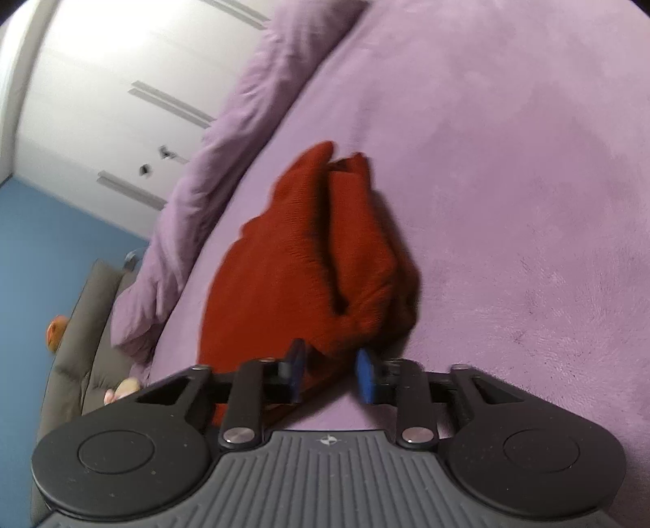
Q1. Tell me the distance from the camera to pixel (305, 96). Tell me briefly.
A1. Close to 0.558 m.

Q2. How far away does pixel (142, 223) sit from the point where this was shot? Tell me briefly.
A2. Estimated at 2.222 m.

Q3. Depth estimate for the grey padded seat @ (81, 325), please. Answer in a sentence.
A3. Its depth is about 1.305 m.

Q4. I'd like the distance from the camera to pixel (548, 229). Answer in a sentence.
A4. It's about 0.102 m away.

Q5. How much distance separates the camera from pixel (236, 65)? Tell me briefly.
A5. Somewhere near 1.548 m.

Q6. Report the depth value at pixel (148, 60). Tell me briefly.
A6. Roughly 1.358 m from the viewpoint.

